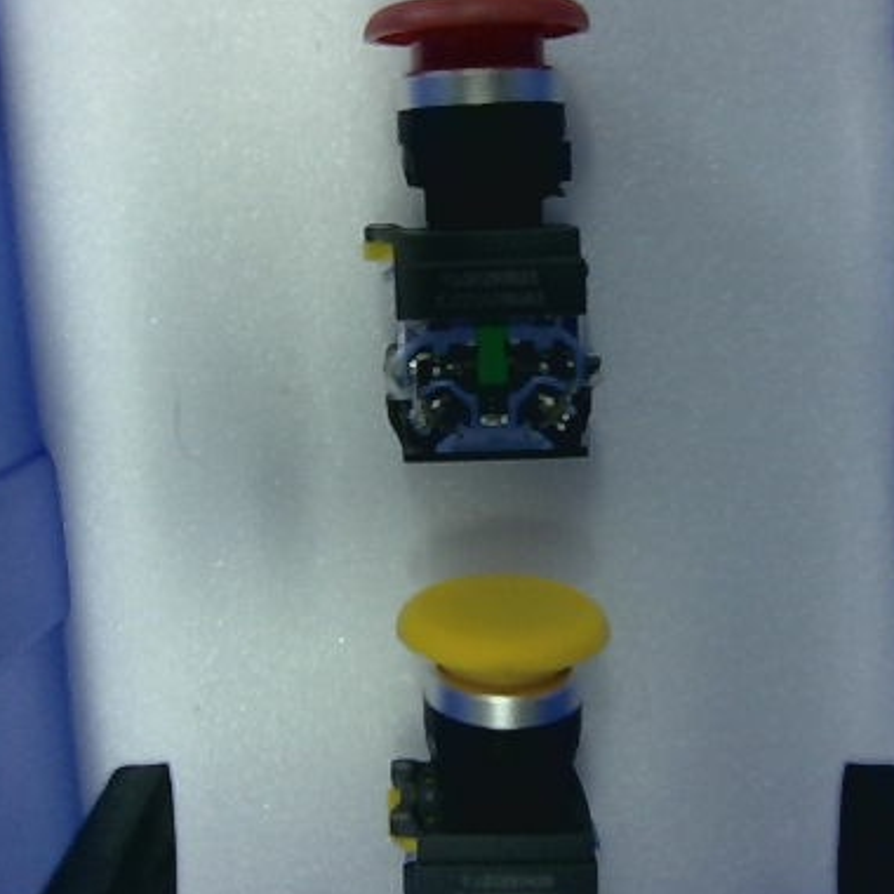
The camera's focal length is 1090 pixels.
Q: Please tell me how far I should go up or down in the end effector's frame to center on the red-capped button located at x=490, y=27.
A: up 11.4 centimeters
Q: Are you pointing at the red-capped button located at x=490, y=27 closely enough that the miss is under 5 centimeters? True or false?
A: false
